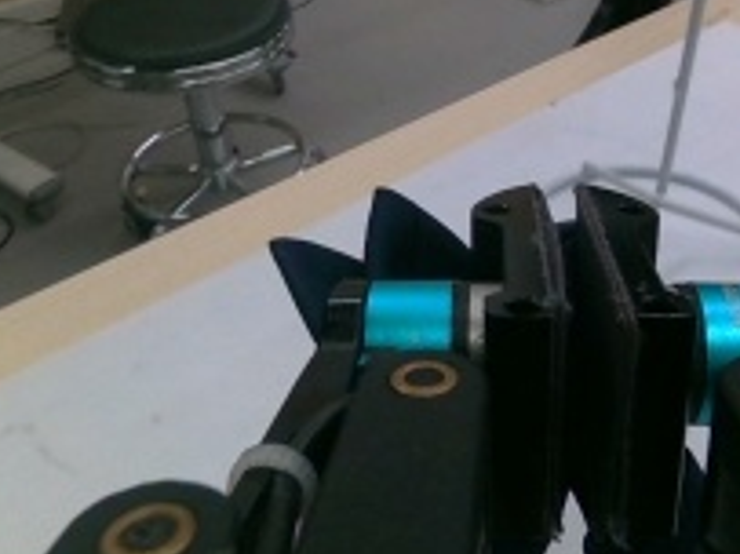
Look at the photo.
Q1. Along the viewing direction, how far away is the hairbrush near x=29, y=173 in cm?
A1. Hairbrush not found.

Q2. The point at x=282, y=194 and the point at x=20, y=490: which is further from the camera?
A2. point at x=282, y=194

Q3. Which is at less depth: the point at x=351, y=380 or the point at x=56, y=1?
A3. point at x=351, y=380

